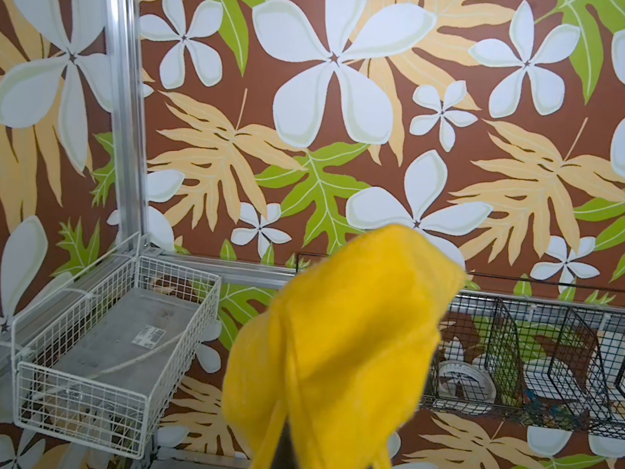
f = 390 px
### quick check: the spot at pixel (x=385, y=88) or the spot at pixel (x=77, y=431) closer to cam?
The closer one is the spot at pixel (x=77, y=431).

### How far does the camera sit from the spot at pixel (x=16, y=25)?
39.9 centimeters, roughly.

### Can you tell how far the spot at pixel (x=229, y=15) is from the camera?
The depth is 55.0 centimeters.

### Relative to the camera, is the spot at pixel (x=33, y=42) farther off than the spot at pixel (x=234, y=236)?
no

